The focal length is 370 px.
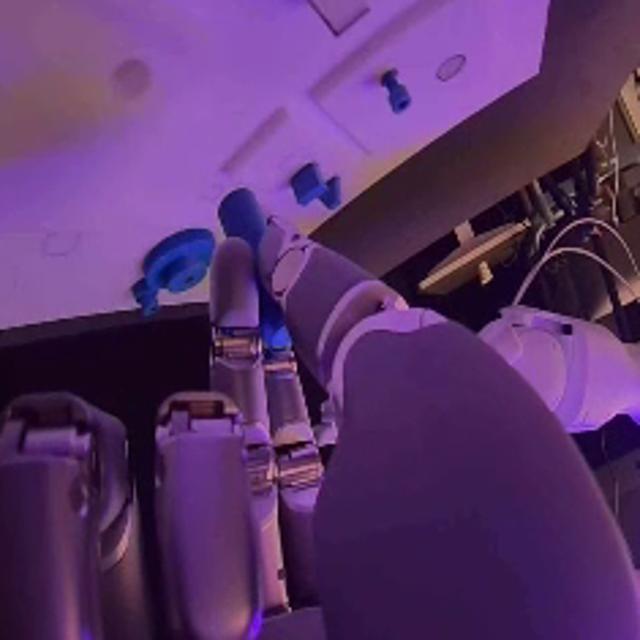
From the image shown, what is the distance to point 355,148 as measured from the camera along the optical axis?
10.68 inches

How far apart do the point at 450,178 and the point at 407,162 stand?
0.125 m

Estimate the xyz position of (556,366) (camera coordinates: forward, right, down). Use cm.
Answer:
(34.3, 25.6, 3.4)

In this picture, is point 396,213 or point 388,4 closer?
point 388,4

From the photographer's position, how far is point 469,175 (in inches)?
18.26

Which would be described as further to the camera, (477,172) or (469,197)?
(469,197)

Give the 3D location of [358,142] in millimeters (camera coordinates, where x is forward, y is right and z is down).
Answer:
(265, 27, -107)

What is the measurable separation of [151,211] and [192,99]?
0.258ft

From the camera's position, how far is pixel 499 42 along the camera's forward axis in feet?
0.709

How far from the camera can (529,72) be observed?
0.882 ft

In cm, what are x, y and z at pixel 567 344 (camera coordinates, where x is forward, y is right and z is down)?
(34.9, 27.5, 1.4)

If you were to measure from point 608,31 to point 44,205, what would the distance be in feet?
1.446

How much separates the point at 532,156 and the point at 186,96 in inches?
20.90

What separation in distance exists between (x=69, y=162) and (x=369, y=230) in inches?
15.11

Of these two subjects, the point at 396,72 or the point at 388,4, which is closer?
the point at 388,4

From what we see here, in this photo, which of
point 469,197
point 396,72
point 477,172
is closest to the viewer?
point 396,72

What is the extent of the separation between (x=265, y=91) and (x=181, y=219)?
0.101 meters

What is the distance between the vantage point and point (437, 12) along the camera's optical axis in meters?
0.169

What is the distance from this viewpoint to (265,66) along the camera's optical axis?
0.559ft

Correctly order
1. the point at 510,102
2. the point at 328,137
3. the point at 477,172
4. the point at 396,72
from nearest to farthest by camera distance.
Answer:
the point at 396,72 → the point at 328,137 → the point at 510,102 → the point at 477,172

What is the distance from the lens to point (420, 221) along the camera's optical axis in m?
0.564

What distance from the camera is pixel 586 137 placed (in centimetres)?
51.1

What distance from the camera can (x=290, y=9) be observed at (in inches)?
5.76
